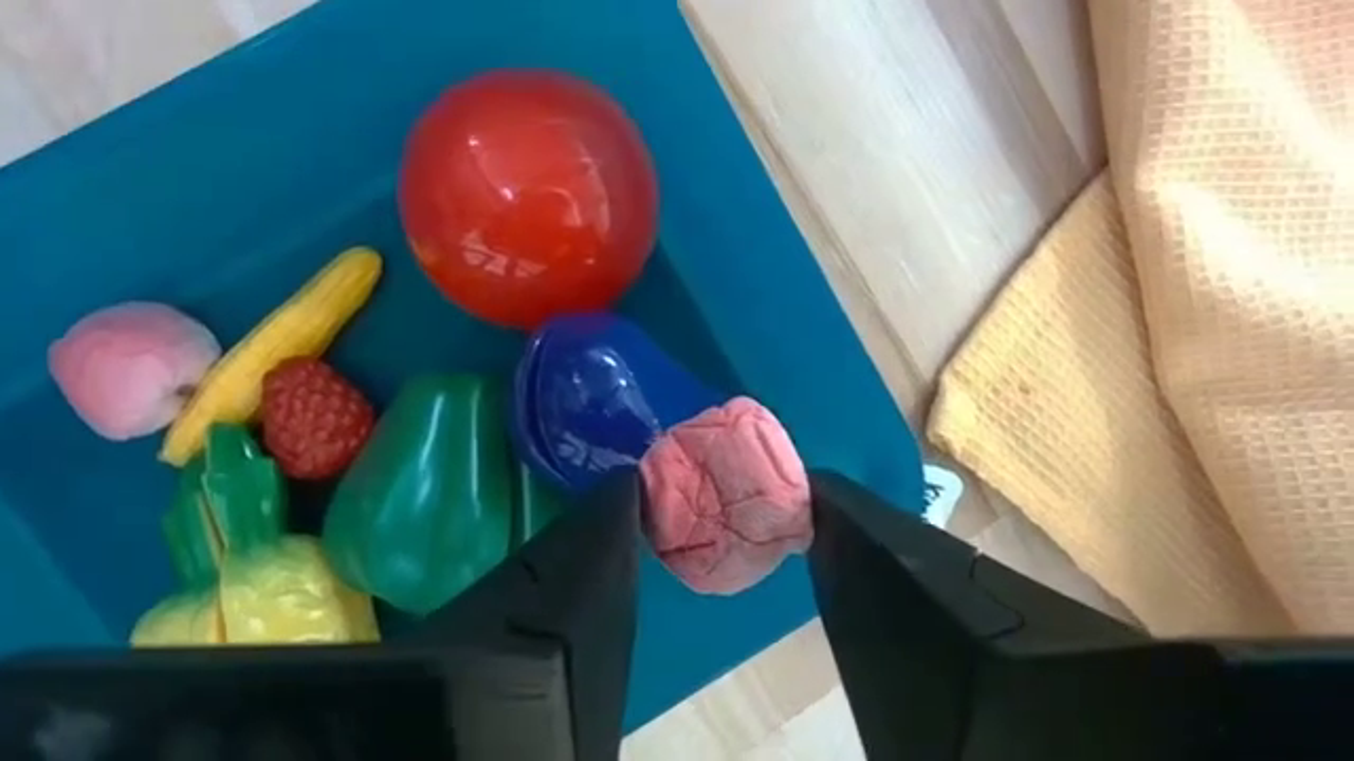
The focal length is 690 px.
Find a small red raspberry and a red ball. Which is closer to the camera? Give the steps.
Small red raspberry: at (318, 411), depth ~ 15.5 cm
Red ball: at (529, 182), depth ~ 13.0 cm
Compare the depths: 13.0 < 15.5
Closer: red ball
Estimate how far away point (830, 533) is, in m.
0.095
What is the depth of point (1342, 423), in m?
0.174
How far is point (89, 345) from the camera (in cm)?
14.1
